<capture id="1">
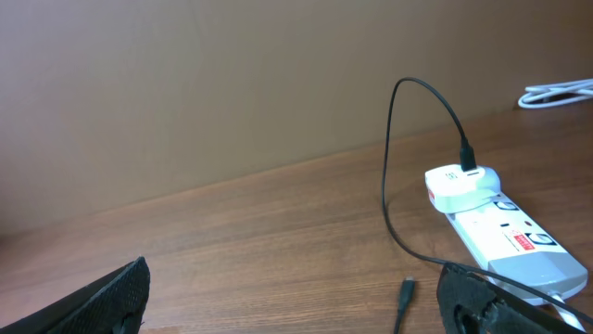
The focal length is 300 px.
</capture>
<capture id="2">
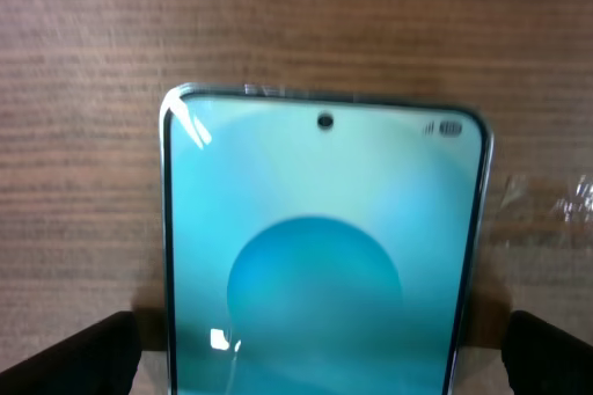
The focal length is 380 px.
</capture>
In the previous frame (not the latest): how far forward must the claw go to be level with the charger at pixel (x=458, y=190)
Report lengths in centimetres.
20.5 cm.
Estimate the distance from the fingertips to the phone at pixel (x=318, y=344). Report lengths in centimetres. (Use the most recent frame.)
0.4 cm.
